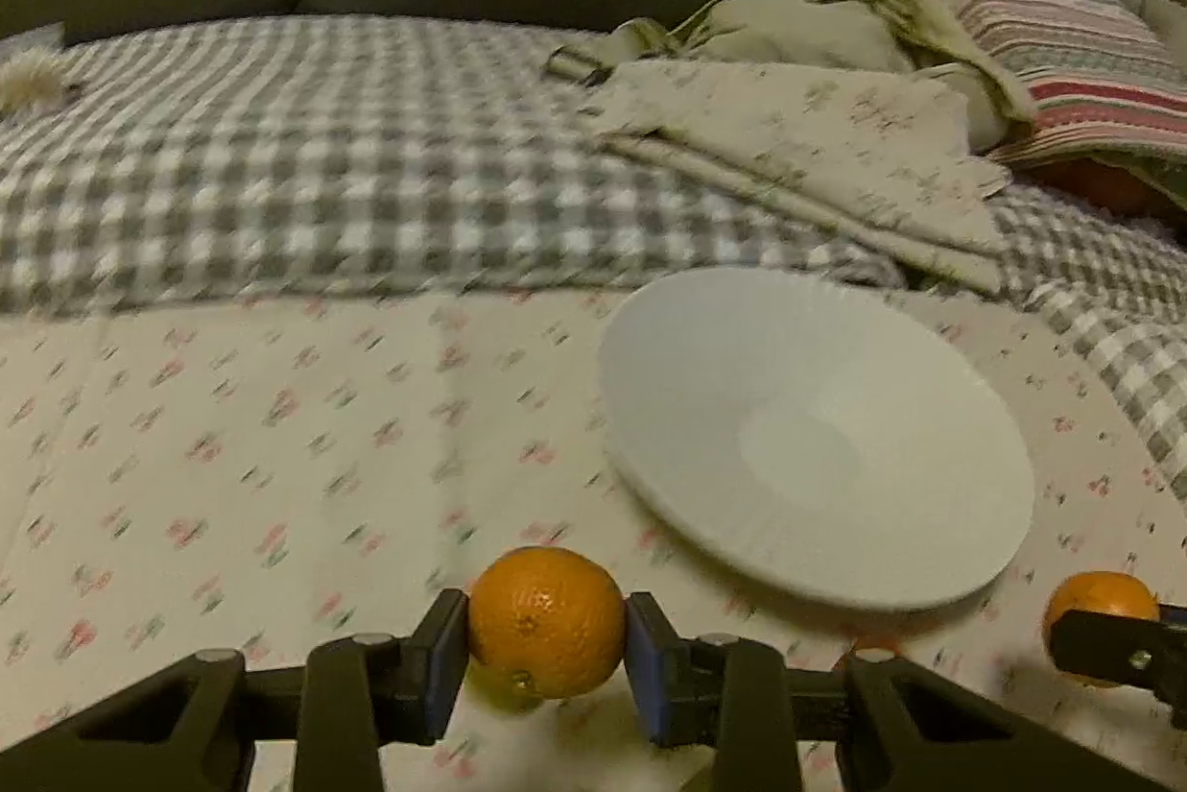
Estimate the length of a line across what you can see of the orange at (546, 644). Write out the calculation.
True span ≈ 3.2 cm
Edge pixels: (546, 547), (546, 698)
Apparent span = 698 - 547 = 151 px
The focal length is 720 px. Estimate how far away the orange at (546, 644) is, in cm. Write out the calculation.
Distance from the camera = focal length * true span / apparent span = 720 * 3.2 / 151 = 15.3 cm
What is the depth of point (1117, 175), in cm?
52.1
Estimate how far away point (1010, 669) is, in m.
0.245
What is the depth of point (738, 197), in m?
0.430
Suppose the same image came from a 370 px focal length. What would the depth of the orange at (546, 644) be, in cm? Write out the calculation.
Distance from the camera = focal length * true span / apparent span = 370 * 3.2 / 151 = 7.8 cm
